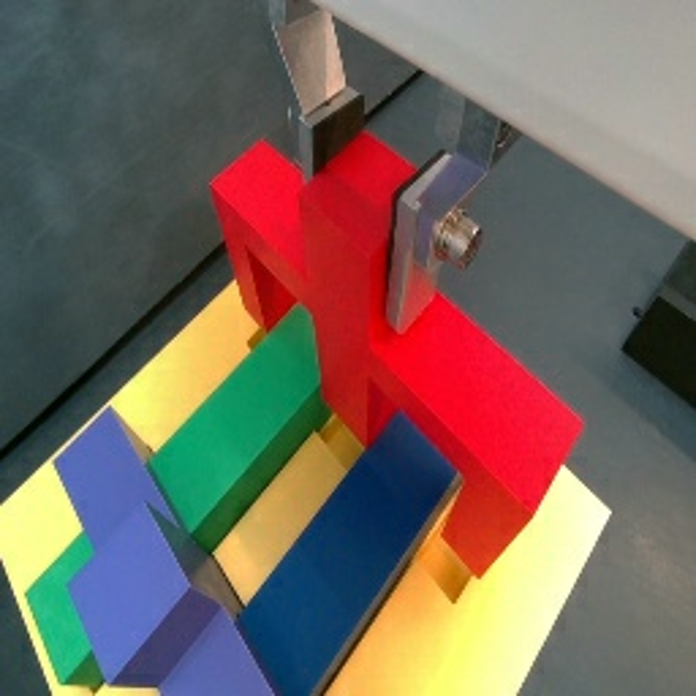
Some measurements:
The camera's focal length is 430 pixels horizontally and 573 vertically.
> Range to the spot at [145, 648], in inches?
Close to 5.2 inches.
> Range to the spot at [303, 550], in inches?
Close to 7.1 inches.
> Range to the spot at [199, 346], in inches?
Close to 10.3 inches.
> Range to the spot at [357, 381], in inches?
Close to 6.7 inches.
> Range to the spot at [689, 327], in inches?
Close to 10.2 inches.
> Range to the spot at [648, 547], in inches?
Close to 9.9 inches.
